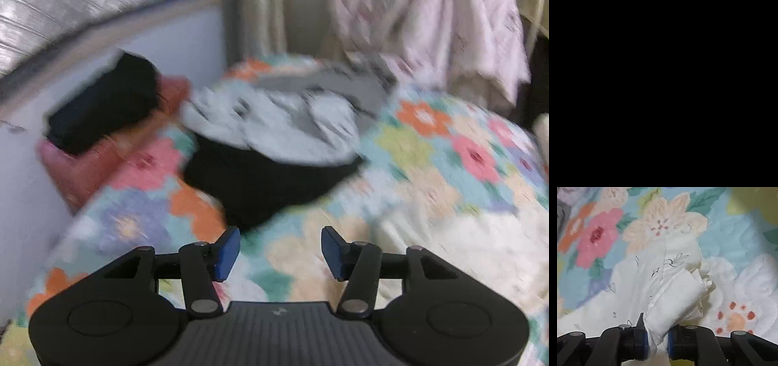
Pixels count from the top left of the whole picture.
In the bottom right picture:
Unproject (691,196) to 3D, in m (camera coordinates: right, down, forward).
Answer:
(0.040, -0.129, 0.341)

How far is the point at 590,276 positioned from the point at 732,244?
10.82 inches

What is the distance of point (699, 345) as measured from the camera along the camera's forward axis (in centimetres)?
8.5

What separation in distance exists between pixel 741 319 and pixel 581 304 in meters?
0.289

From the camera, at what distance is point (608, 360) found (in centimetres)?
6.9

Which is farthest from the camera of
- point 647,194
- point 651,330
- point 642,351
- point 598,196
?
point 598,196

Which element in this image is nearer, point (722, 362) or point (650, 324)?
point (722, 362)

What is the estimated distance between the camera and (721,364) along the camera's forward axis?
6.7 centimetres

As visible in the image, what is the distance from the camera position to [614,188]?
1.816ft

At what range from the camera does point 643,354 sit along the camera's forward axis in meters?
0.100

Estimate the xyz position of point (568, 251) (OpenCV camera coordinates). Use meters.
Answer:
(-0.263, -0.066, 0.551)

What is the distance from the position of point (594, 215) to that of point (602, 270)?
0.216 metres

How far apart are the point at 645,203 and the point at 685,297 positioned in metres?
0.326

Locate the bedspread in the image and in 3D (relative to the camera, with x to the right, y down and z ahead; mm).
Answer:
(660, 187), at (-13, -176, 413)

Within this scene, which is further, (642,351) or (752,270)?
(752,270)

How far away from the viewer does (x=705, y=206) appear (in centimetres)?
31.0

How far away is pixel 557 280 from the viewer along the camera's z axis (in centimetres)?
51.4

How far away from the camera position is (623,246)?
0.389 m
